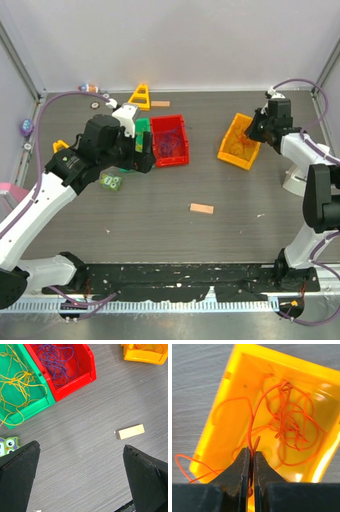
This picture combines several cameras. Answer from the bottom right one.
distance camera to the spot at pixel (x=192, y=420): 0.284m
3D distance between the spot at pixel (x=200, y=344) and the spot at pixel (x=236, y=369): 0.142m
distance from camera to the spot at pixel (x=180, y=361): 0.290m
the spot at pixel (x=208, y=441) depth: 0.185m
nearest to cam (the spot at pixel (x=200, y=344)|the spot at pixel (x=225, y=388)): the spot at pixel (x=225, y=388)
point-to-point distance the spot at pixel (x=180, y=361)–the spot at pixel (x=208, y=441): 0.173m
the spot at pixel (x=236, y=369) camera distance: 0.173m
